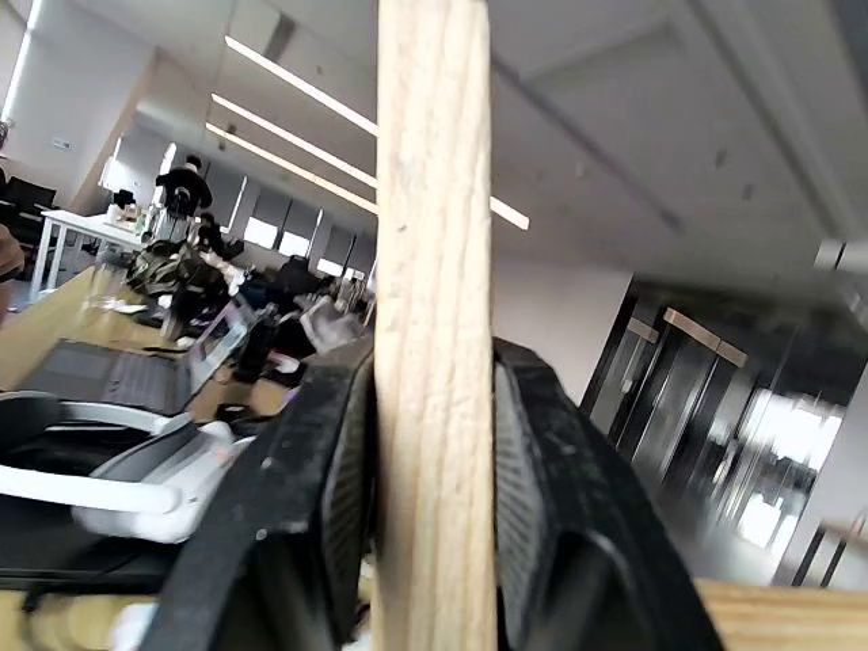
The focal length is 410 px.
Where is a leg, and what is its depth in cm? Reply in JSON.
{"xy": [434, 204], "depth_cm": 8.2}
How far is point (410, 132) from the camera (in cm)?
8.4
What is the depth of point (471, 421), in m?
0.074
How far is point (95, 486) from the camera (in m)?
0.413
